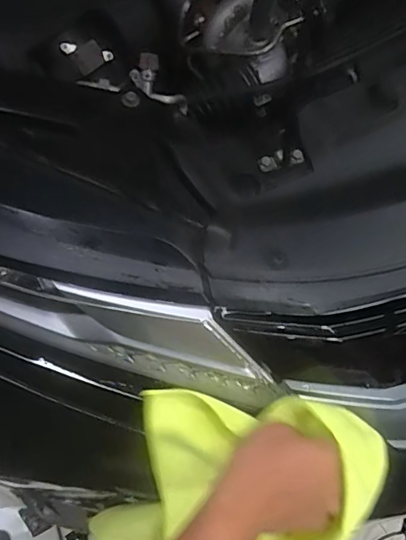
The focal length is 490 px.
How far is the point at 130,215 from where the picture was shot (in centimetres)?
42.3

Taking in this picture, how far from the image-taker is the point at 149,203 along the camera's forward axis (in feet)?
1.396

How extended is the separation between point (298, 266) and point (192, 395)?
153mm

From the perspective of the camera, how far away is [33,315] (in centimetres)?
45.6

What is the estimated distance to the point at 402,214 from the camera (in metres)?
0.464

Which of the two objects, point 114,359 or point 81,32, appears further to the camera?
point 81,32

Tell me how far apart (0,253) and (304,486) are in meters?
0.314

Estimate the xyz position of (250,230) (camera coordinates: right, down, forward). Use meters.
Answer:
(0.042, -0.034, 0.431)

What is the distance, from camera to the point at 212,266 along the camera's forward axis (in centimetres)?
41.4

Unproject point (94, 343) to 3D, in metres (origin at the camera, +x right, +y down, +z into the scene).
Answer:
(-0.101, 0.069, 0.450)

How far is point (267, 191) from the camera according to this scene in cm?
49.1

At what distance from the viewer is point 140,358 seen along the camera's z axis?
0.444 m

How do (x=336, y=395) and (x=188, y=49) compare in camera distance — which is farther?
(x=188, y=49)

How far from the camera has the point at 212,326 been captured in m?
0.414

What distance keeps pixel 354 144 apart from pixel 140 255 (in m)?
0.266

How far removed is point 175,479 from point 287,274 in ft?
0.742

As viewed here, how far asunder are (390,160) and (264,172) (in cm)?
13.5

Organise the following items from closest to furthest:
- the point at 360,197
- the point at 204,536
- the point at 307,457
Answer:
the point at 204,536
the point at 307,457
the point at 360,197

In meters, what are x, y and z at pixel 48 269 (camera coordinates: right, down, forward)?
(-0.131, 0.000, 0.412)

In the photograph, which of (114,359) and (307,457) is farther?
(114,359)

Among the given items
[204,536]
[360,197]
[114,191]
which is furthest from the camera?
[360,197]

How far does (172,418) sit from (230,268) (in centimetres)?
15.2

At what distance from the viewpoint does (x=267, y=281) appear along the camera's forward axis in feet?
1.375
